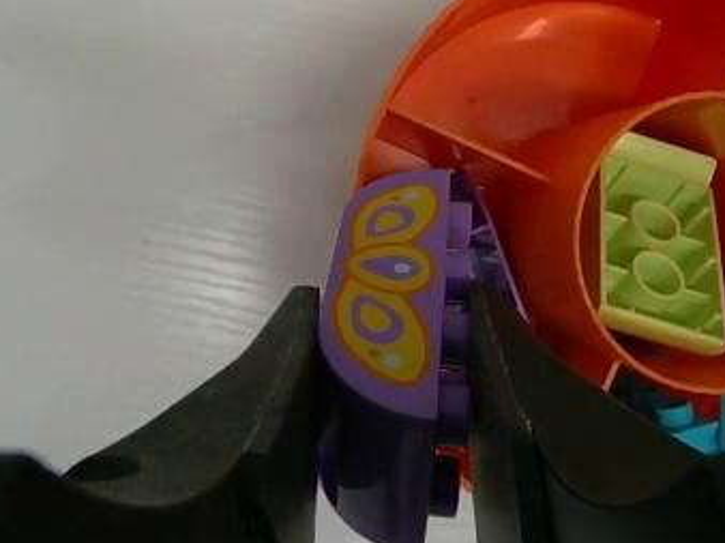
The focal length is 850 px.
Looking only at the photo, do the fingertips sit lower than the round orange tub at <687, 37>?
yes

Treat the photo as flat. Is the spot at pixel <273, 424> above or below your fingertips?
below

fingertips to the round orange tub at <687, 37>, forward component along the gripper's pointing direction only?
4.5 inches

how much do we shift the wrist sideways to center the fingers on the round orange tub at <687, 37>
3.4 inches right

